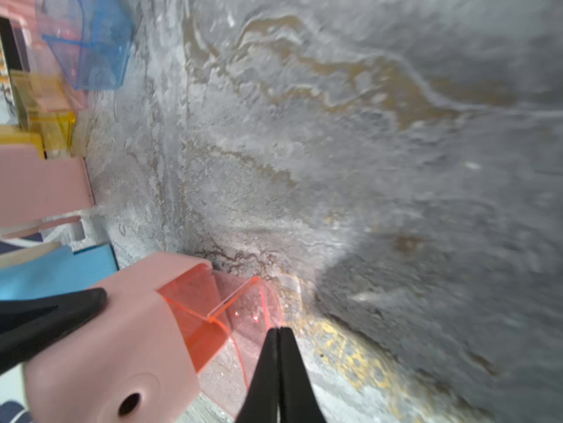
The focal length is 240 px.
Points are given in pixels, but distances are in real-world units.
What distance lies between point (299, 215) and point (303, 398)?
5.8cm

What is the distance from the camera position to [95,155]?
22.3 cm

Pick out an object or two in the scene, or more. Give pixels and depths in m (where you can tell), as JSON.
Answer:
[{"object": "translucent red tray", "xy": [233, 304]}, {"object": "pink plastic pencil sharpener", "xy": [108, 348], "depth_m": 0.088}]

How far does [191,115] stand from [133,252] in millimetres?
150

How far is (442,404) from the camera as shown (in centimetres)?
8.2

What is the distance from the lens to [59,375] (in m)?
0.080

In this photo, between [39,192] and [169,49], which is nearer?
[169,49]

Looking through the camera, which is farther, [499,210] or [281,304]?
[281,304]

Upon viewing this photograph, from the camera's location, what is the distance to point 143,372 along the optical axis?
0.097 metres

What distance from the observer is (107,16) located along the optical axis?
0.459 feet

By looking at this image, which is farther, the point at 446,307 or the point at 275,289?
the point at 275,289

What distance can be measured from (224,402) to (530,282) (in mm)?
194

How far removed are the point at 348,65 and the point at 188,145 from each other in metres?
0.095

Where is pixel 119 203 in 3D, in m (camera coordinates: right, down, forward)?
(-0.145, -0.007, 0.213)

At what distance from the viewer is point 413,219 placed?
7.4 centimetres

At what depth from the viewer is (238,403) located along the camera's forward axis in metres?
0.165

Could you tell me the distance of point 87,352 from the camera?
3.36 inches

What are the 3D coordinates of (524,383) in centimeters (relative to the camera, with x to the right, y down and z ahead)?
(6.8, 4.5, 6.7)
